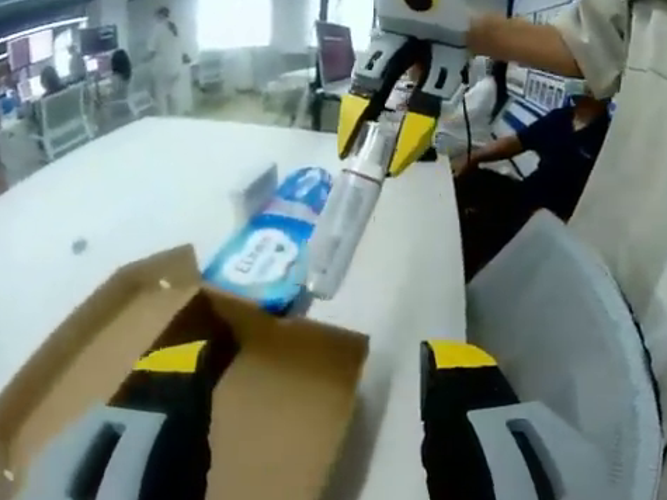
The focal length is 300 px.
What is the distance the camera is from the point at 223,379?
0.264 metres

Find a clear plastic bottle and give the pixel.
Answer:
[341,218]

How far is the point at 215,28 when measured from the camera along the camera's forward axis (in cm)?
379.2

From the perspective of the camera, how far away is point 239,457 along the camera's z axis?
205mm

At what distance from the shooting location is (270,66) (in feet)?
13.551

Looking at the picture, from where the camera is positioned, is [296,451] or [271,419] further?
[271,419]

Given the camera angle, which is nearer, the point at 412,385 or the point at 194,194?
the point at 412,385

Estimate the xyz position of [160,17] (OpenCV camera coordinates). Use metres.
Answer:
(-3.127, -4.124, 3.436)

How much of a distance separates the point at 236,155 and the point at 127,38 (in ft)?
17.895

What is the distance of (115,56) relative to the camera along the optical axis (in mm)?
2229

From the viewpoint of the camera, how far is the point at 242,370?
276mm

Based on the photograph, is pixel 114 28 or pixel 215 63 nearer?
pixel 114 28

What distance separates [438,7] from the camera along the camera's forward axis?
15.2 centimetres

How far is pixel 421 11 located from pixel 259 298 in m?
0.307

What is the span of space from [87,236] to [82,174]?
337 mm

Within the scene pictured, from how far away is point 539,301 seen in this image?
10.74 inches

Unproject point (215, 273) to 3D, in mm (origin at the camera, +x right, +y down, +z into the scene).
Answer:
(-136, 29, 326)

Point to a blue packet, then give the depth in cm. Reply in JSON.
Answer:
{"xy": [271, 250], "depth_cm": 36.8}

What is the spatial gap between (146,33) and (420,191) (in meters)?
5.631
